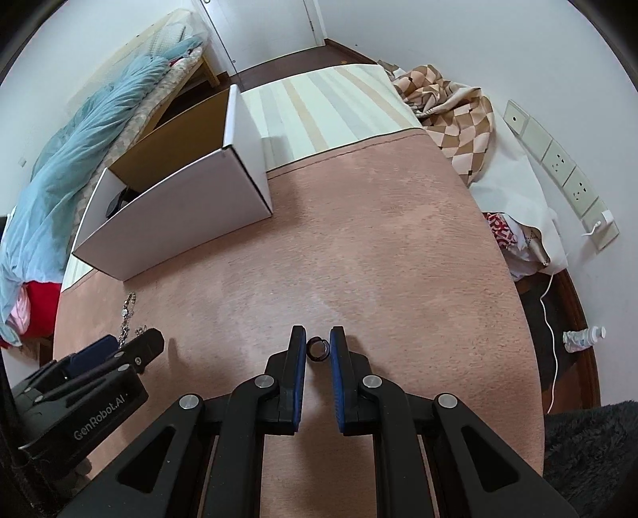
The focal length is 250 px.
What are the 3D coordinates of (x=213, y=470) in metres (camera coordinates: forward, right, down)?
(0.038, -0.023, 0.045)

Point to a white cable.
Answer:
[554,345]

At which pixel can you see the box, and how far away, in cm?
[180,215], 15.0 cm

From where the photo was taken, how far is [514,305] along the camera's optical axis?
115 millimetres

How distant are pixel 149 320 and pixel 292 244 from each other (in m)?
0.14

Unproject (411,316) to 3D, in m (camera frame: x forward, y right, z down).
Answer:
(0.129, 0.053, 0.026)

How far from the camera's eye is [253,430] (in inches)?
2.08

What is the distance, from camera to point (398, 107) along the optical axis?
210 mm

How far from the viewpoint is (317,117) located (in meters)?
0.23

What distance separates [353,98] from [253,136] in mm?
139

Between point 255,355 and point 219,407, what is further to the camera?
point 255,355

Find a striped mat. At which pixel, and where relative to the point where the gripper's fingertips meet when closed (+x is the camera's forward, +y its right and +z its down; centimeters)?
(331,104), offset (10.5, 1.5, -22.7)

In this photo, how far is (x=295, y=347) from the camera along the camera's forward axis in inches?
3.83

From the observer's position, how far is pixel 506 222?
38.5 cm

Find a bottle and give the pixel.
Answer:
(582, 339)

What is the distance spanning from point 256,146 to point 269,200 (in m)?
0.06

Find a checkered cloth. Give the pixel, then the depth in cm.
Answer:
[447, 116], 50.0 cm

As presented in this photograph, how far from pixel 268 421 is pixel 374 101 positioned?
0.29 meters

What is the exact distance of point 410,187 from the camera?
16.4 centimetres

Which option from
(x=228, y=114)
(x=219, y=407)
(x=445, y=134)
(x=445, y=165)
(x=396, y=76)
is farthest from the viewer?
(x=396, y=76)

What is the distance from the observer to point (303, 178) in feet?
0.62

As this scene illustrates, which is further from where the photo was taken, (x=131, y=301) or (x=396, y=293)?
(x=131, y=301)
